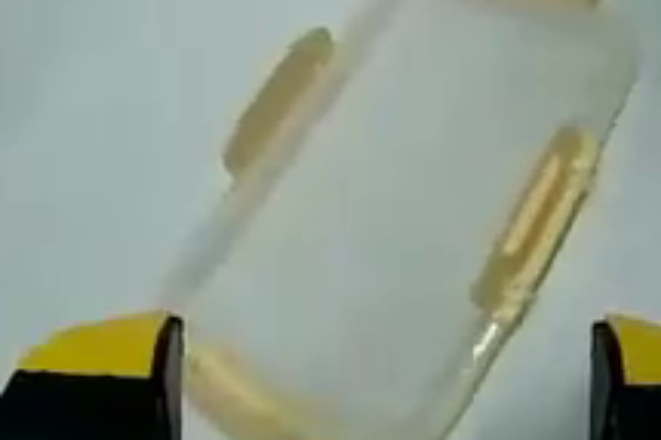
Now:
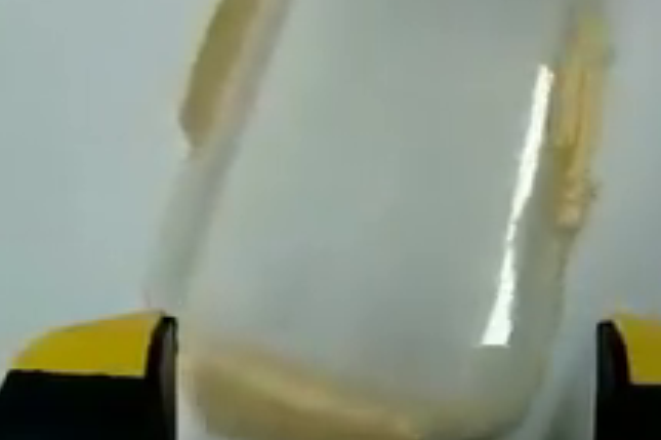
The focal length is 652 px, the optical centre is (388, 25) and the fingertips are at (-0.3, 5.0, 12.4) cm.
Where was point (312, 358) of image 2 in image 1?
[276, 373]
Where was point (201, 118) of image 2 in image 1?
[243, 159]
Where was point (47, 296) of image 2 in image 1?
[93, 278]
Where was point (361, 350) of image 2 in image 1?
[314, 377]
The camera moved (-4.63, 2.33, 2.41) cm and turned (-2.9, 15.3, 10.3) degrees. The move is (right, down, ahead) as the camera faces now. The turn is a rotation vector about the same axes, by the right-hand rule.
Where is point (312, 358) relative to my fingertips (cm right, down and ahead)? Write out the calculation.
Same point in image 1: (276, 373)
Lens distortion: large, but it has little effect on this depth
Corrected for the turn = (276, 373) rotated by (2.9, -15.3, -10.3) degrees = (157, 386)
Shift in x = 157 - 312 = -155 px
Pixels from centre = 157 - 388 = -231 px
Depth = (focal length * move right - pixels from centre * move ahead) / shift = (652 * (-4.63) - (-231) * 2.41) / (-155) = (-3018.76 - (-556.71)) / (-155) = -2462.05 / (-155) = 15.9 cm
Right of the camera ≈ -2.1 cm
Down from the camera ≈ 9.0 cm
From the fingertips = (right, down, depth) - fingertips = (-2.1, 9.0, 15.9) - (-0.3, 5.0, 12.4) = (-1.8, 4.0, 3.5) cm
Between the fingers? no
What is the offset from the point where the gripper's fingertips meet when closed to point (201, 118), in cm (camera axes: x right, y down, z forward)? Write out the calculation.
Same point in image 1: (243, 159)
Lens distortion: small
Corrected for the turn = (243, 159) rotated by (2.9, -15.3, -10.3) degrees = (75, 178)
Shift in x = 75 - 201 = -126 px
Pixels from centre = 75 - 388 = -313 px
Depth = (focal length * move right - pixels from centre * move ahead) / shift = (652 * (-4.63) - (-313) * 2.41) / (-126) = (-3018.76 - (-754.33)) / (-126) = -2264.43 / (-126) = 18.0 cm
Right of the camera ≈ -5.4 cm
Down from the camera ≈ 2.7 cm
From the fingertips = (right, down, depth) - fingertips = (-5.4, 2.7, 18.0) - (-0.3, 5.0, 12.4) = (-5.1, -2.3, 5.6) cm
Between the fingers? no
